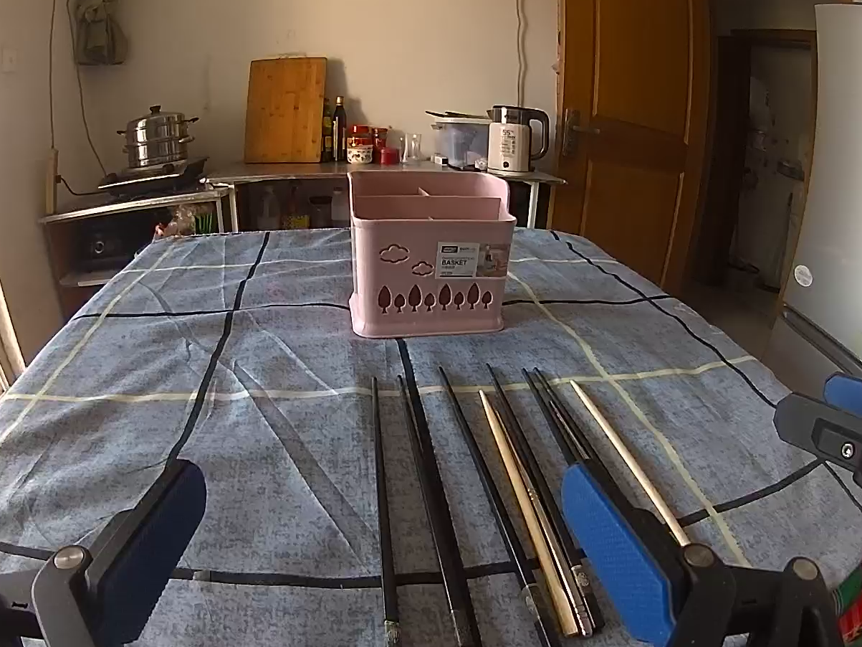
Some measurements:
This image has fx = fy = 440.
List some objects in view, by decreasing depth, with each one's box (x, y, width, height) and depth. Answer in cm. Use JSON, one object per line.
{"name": "clear plastic container", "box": [330, 187, 20, 40], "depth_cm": 168.0}
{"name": "clear plastic container", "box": [257, 184, 23, 47], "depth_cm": 164.8}
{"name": "dark glass bottle", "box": [332, 96, 16, 66], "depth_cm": 159.1}
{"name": "wooden cutting board", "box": [244, 57, 83, 106], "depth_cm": 153.9}
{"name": "clear plastic container", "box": [432, 118, 58, 50], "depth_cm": 151.9}
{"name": "electric kettle", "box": [487, 105, 63, 68], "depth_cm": 129.4}
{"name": "pink plastic utensil basket", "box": [348, 170, 167, 168], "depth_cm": 38.1}
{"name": "black chopstick", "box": [487, 365, 118, 268], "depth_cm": 27.4}
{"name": "wooden chopstick", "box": [479, 390, 102, 246], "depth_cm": 19.2}

